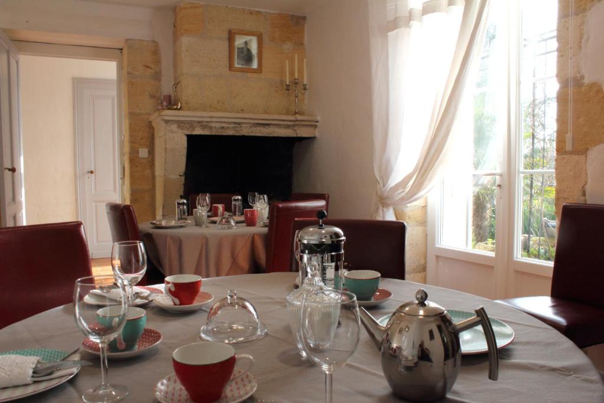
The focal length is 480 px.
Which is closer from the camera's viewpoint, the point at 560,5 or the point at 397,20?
the point at 560,5

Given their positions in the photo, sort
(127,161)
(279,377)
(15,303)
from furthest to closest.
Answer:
(127,161), (15,303), (279,377)

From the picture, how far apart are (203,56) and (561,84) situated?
122 inches

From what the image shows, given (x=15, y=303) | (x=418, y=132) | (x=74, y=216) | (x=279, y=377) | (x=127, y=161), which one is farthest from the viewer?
(x=74, y=216)

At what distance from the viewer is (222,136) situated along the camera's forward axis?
186 inches

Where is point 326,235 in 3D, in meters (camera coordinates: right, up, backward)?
(0.06, -0.08, -1.20)

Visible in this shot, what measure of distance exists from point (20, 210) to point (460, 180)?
3.89 meters

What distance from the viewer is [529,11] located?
101 inches

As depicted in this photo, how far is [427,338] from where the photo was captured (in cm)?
71

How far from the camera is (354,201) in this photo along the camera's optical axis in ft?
13.0

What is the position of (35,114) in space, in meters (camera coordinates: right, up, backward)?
(-3.39, 1.11, -6.07)

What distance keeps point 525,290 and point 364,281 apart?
5.78 ft

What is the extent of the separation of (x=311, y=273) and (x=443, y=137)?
1.89 m

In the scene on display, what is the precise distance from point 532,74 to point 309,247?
78.5 inches

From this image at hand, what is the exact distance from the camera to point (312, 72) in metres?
4.66

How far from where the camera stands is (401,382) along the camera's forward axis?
708 mm

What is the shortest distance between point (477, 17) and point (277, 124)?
229 cm

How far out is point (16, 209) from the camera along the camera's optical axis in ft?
13.9

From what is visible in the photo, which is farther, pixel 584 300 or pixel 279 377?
pixel 584 300

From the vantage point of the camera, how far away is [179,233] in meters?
2.68

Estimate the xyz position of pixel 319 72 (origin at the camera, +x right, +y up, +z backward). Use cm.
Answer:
(17, 122, -451)

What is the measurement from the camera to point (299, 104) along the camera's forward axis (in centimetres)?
479
